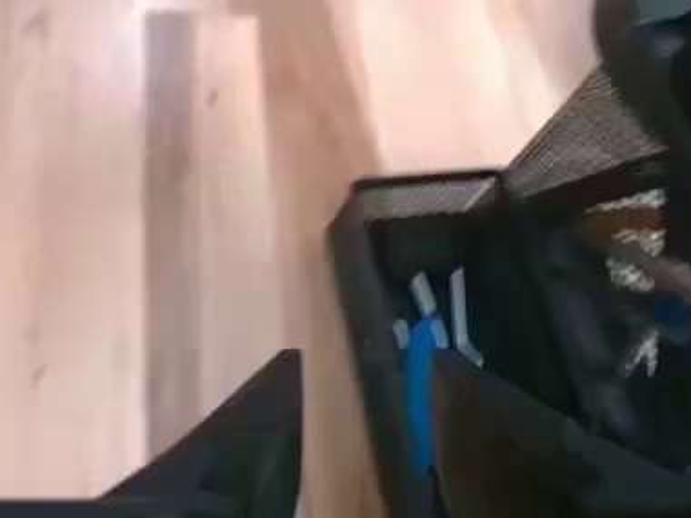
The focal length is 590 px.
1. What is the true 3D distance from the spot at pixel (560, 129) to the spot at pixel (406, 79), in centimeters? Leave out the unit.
10
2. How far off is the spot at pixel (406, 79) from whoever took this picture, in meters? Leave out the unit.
0.25
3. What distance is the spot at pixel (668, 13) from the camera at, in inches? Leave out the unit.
11
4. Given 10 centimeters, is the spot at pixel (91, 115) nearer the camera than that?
No.
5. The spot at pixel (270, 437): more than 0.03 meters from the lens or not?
Yes.
